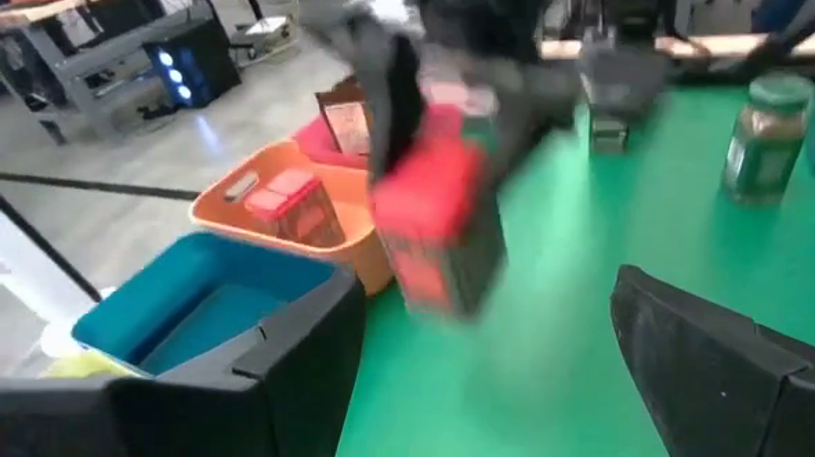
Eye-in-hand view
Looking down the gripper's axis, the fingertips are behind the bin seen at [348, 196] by 40 centimetres.
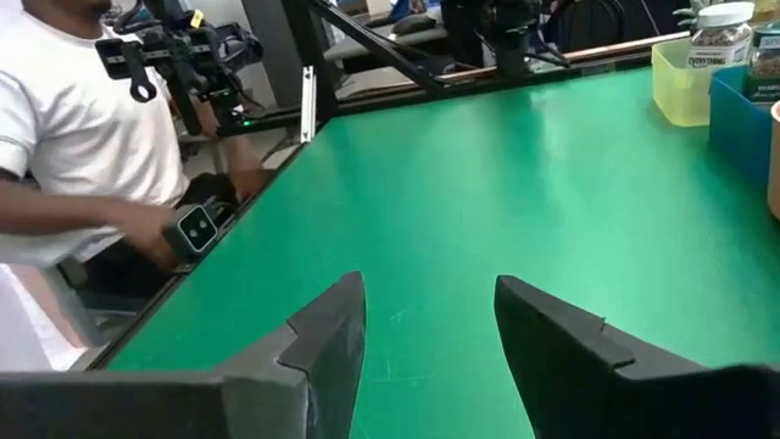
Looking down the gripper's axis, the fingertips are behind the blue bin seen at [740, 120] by 25 centimetres.
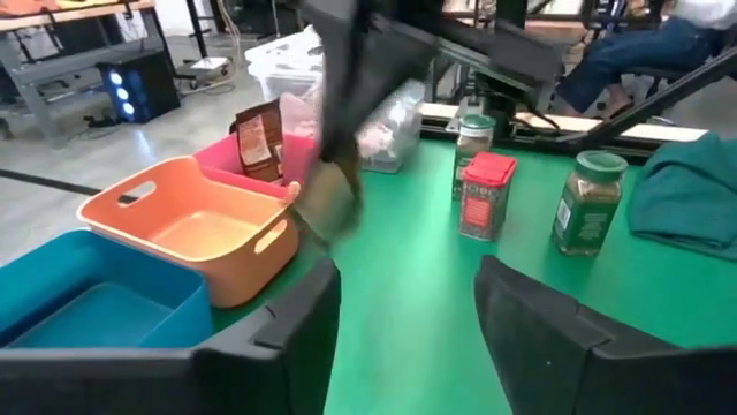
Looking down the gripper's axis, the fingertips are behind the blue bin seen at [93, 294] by 25 centimetres.
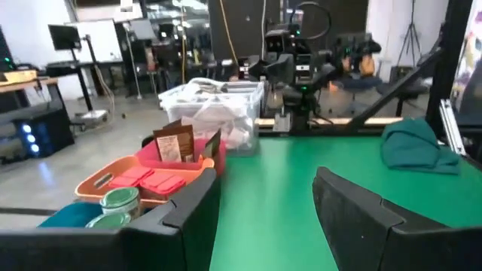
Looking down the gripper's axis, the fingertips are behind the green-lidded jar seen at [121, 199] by 17 centimetres.
